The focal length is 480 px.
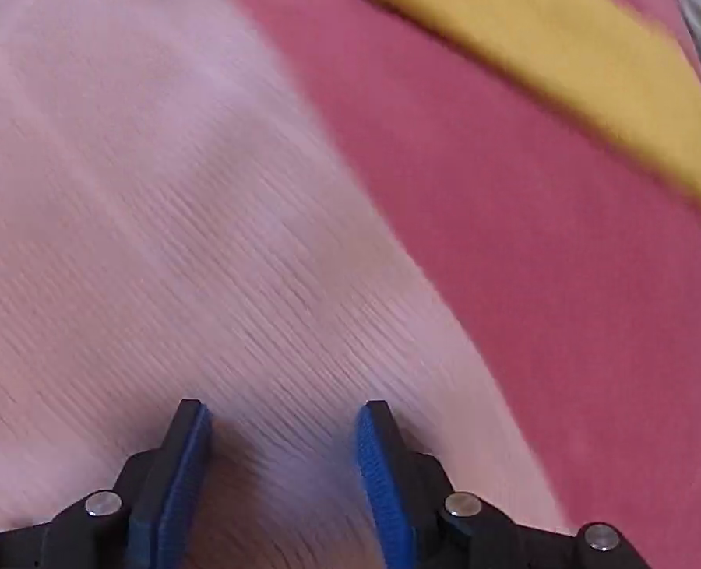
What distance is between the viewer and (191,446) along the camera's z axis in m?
0.092

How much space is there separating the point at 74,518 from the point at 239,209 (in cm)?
9.0

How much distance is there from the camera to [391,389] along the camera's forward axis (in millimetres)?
131

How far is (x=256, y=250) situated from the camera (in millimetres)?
127

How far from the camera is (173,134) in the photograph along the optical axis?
0.129 m

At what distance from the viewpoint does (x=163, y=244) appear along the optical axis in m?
0.120

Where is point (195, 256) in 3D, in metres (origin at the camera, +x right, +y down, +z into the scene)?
(-0.041, -0.007, 0.122)

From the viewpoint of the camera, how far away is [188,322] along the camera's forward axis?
11.8 centimetres

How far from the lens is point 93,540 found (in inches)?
2.34

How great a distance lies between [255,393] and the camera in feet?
0.389

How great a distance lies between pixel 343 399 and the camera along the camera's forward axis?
12.6 centimetres

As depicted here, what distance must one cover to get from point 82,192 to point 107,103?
0.032 metres

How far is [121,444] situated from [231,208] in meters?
0.069

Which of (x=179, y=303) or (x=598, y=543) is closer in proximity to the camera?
(x=598, y=543)

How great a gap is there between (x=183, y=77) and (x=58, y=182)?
0.052 m

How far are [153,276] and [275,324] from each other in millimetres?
34

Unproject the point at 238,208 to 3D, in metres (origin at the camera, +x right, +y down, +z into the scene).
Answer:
(-0.030, -0.021, 0.129)

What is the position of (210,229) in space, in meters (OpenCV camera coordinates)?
(-0.037, -0.015, 0.125)

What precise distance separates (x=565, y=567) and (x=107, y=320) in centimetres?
11.6

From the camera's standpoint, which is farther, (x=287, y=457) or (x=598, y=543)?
(x=287, y=457)
